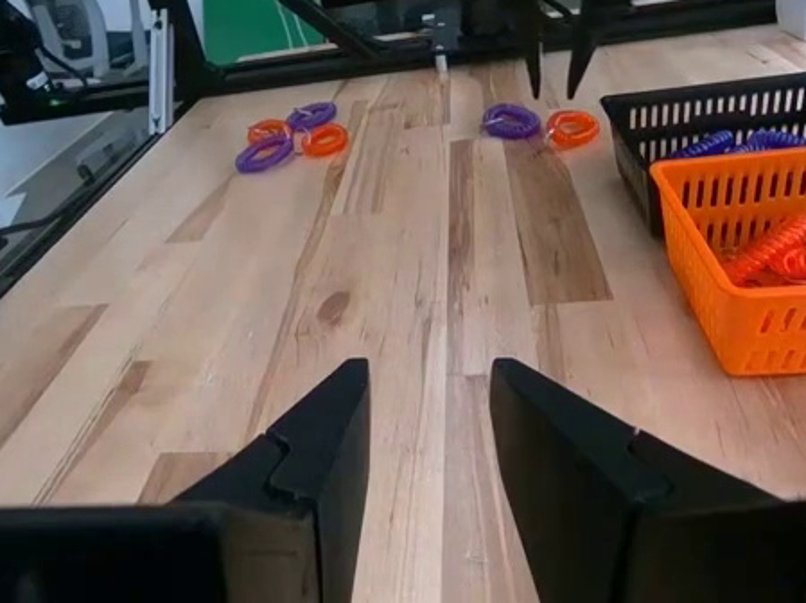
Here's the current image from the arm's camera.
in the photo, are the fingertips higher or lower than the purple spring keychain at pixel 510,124 lower
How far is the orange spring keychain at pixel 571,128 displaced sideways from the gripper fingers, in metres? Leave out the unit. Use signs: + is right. 0.147
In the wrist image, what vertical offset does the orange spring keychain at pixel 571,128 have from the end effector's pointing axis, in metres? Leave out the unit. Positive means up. 0.005
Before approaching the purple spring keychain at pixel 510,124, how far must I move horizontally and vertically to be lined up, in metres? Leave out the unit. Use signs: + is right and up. 0.099, 0.007
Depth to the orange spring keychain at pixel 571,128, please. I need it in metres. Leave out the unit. 0.483
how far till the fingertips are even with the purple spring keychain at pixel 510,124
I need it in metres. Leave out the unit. 0.415
